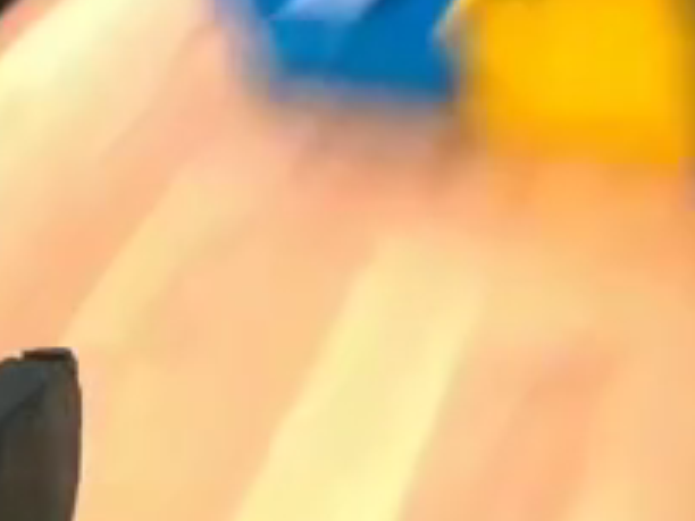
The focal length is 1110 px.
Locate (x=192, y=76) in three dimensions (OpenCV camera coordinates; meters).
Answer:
(-0.072, -0.085, 0.506)

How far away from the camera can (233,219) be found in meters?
0.43

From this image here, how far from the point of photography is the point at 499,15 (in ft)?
1.33

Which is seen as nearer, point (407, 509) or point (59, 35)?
point (407, 509)

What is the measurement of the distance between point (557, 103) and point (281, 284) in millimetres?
127

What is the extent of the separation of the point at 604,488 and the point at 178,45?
0.30 m

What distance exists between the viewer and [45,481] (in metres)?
0.10

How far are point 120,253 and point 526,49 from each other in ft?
0.57

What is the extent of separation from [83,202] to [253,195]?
0.235 ft

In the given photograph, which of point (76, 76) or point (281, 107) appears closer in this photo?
point (281, 107)

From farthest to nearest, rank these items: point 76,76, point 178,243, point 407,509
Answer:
point 76,76 → point 178,243 → point 407,509

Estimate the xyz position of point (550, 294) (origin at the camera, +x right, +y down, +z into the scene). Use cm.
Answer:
(6.9, 1.1, 38.3)

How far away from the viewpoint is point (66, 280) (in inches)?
16.47

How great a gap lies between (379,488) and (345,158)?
15.7cm

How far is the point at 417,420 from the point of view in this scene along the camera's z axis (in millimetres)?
352

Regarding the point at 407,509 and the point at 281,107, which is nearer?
the point at 407,509

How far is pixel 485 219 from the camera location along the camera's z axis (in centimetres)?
41.3

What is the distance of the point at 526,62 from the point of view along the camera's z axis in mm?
414

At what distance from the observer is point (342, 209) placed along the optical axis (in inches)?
16.87

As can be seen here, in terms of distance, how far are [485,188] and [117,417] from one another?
0.531 ft

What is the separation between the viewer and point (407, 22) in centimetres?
43.4

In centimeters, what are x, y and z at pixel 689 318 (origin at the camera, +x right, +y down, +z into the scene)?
(11.3, 1.9, 36.7)

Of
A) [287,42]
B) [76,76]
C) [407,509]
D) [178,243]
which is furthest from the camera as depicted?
[76,76]
